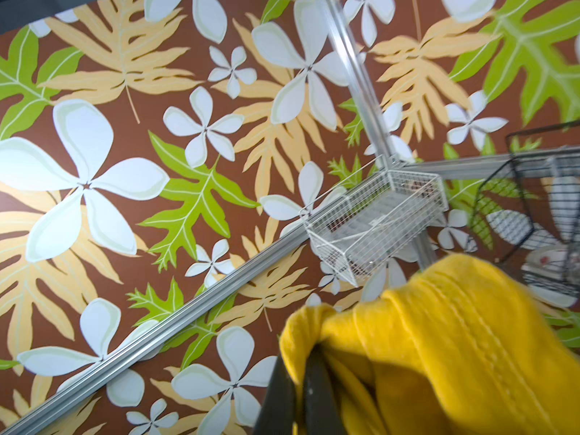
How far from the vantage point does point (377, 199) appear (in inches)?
23.83

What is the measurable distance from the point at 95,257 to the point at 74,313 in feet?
0.344

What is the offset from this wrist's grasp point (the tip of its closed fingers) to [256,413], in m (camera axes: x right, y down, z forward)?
(-0.084, 0.401, 0.511)

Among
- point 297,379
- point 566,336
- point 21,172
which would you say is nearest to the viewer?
point 297,379

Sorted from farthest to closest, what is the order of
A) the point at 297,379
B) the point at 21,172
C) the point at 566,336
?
the point at 566,336, the point at 21,172, the point at 297,379

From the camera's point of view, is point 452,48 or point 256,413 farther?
point 256,413

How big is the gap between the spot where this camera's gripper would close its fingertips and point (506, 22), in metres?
0.464

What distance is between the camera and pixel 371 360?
0.287 ft

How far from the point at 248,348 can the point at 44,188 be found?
0.492 metres

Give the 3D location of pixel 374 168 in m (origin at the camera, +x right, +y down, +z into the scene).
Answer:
(0.224, -0.121, 0.644)

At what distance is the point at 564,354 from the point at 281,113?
0.550m

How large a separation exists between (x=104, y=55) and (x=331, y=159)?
480 mm

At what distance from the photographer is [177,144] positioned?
48.8cm

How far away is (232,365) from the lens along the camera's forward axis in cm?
57.4

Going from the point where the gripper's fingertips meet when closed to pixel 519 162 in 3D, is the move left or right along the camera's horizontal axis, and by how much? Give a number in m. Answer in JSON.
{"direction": "right", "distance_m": 0.346}

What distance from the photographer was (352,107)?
1.984ft

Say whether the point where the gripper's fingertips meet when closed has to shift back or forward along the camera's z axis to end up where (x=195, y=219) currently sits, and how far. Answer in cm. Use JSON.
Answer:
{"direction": "forward", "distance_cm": 41.9}

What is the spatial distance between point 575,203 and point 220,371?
71.2 centimetres

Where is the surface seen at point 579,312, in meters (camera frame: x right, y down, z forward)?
(0.527, 0.161, 0.434)

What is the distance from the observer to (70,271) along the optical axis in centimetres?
45.5

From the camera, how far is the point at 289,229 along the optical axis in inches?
22.95

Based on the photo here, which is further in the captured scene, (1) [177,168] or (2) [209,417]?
(2) [209,417]

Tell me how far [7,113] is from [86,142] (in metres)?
0.107

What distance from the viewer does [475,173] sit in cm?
43.1

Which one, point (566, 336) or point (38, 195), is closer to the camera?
point (38, 195)

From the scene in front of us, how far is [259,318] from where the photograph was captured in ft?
1.917

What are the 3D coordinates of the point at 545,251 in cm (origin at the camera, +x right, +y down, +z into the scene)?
(36.1, 4.4, 33.7)
